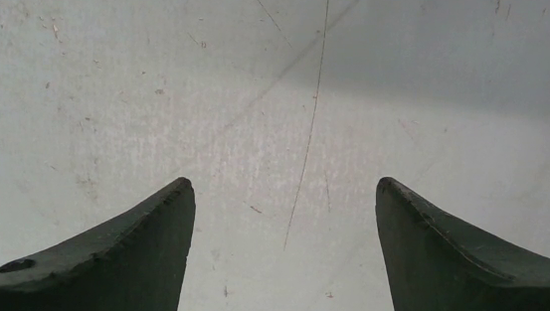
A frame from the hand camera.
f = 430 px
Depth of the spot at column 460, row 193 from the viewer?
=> 0.199m.
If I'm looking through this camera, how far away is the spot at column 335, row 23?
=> 0.180m.
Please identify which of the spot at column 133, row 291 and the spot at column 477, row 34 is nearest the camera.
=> The spot at column 133, row 291.
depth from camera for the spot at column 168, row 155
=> 0.220m.
